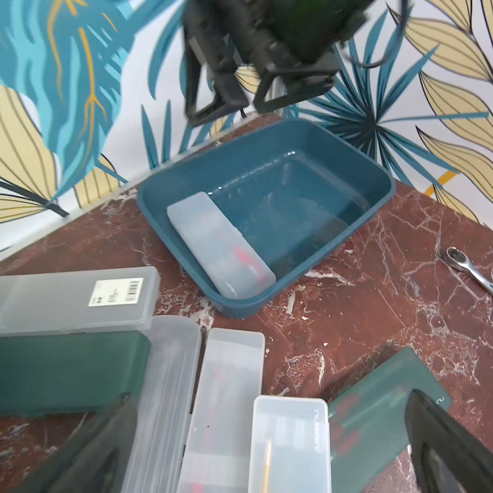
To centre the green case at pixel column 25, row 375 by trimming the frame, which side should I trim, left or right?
right
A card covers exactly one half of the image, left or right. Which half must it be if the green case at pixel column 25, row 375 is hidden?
left
